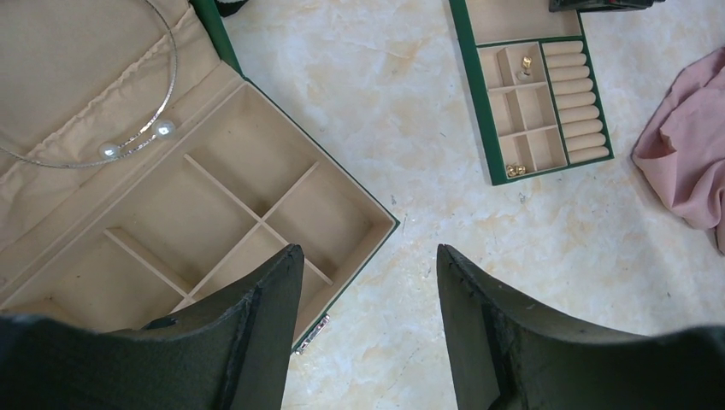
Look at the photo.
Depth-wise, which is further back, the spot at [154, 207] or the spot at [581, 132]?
the spot at [581, 132]

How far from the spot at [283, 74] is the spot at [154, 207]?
16.6 centimeters

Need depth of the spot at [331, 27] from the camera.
36.8 centimeters

